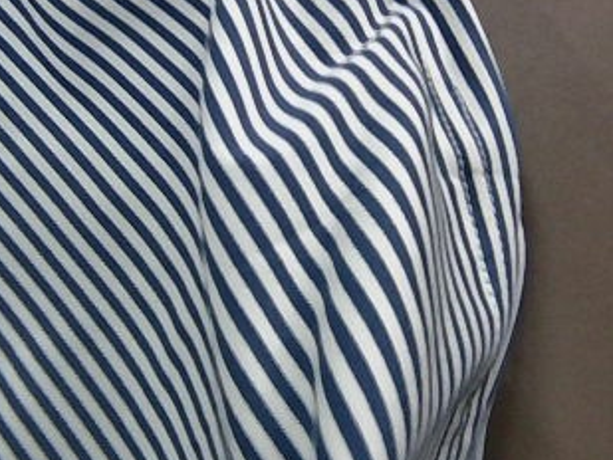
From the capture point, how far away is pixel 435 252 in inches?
8.33

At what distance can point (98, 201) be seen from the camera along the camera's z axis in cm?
26.4

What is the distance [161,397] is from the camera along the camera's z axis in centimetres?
25.5

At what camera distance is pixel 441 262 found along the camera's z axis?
0.710ft

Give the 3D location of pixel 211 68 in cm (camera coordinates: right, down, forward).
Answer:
(-2.6, -4.4, 24.7)

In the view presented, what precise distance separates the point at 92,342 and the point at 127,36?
9.1cm

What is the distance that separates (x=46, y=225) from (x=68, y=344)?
0.035 metres

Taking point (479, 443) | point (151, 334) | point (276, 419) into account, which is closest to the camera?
point (276, 419)

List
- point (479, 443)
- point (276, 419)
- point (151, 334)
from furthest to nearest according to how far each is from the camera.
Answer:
point (151, 334) > point (479, 443) > point (276, 419)

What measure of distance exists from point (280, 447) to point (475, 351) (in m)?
0.052

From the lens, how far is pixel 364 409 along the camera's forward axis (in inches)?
7.56

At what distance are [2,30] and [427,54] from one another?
0.135 meters

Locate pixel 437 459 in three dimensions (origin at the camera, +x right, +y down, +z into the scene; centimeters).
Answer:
(3.0, 5.3, 22.2)

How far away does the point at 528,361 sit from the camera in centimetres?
24.9

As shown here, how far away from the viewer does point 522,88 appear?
260 millimetres

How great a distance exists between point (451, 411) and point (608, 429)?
1.94 inches

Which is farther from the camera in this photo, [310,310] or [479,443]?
[479,443]

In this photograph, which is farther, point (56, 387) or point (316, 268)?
point (56, 387)

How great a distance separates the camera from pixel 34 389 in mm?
266

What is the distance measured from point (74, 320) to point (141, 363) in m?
0.024

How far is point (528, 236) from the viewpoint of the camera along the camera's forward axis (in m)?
0.254

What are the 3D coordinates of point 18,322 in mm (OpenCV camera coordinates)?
(-85, 27, 269)

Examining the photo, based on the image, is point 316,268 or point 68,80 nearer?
point 316,268
